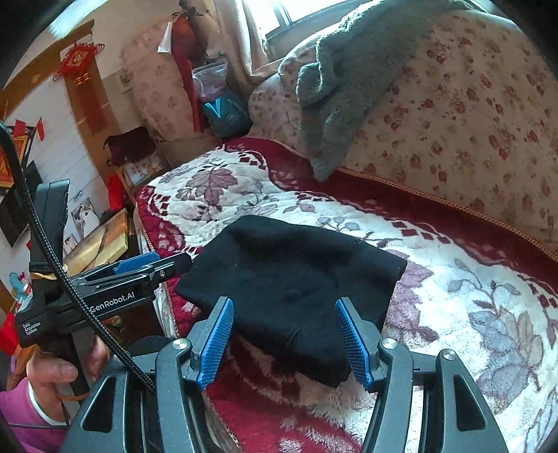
Operator: Tell me the distance from the viewpoint to the black pants at (296, 272). A rough figure will do. Spell it out.
Robot: nine inches
Operator: What depth would a depth sensor at the camera report for the grey fleece garment at (349, 87)? A rough figure will do. Spell it out.
Robot: sixteen inches
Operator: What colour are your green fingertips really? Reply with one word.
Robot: Blue
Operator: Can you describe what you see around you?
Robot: I'm looking at a sofa with a floral cover and a red and white patterned throw, with a dark piece of clothing lying on the seat and a fluffy grey-blue fabric item draped over the backrest. My gripper with blue fingertips is in front, and a hand is holding another device at the left. Red hanging decorations and some furniture are visible in the background.
